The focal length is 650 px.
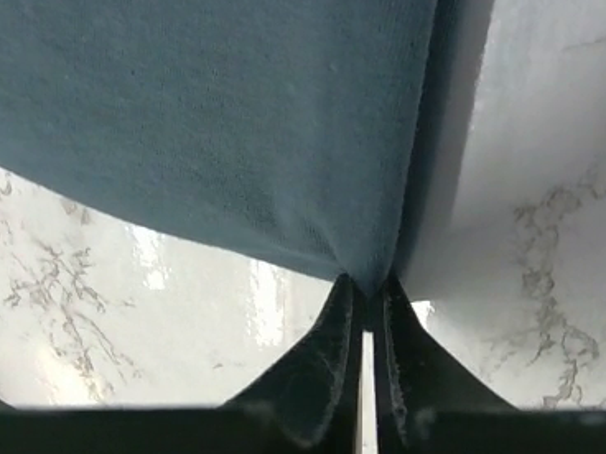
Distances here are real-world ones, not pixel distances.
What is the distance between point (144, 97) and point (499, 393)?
109 millimetres

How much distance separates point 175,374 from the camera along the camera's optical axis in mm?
233

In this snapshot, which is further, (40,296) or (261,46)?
(40,296)

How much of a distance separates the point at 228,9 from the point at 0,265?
0.584 ft

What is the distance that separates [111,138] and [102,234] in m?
0.050

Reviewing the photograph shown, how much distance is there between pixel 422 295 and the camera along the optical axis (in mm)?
147

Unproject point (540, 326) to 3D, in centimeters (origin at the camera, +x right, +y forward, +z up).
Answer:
(5.0, 13.2, -2.1)

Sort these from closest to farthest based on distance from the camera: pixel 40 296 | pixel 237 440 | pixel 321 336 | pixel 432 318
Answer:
pixel 237 440 < pixel 321 336 < pixel 432 318 < pixel 40 296

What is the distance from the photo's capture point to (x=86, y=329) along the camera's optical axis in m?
0.253

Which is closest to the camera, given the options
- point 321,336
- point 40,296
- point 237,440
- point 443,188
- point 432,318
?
point 237,440

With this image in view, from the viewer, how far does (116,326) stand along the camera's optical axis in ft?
0.783

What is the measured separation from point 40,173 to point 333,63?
0.368 ft

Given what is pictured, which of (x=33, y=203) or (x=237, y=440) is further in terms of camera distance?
(x=33, y=203)

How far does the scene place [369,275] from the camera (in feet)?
0.459

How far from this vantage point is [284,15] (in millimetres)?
123

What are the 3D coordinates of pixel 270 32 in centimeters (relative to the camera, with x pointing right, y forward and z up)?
(-0.6, 12.7, 3.8)

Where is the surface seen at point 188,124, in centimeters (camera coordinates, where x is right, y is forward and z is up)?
(-2.6, 15.2, 2.4)

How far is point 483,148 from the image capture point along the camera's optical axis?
117mm

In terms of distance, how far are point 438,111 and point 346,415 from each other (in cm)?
6.5

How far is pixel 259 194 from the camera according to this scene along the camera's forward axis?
0.501 ft

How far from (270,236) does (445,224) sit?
1.76 inches

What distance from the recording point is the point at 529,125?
11.0 cm

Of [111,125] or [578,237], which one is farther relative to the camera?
[111,125]
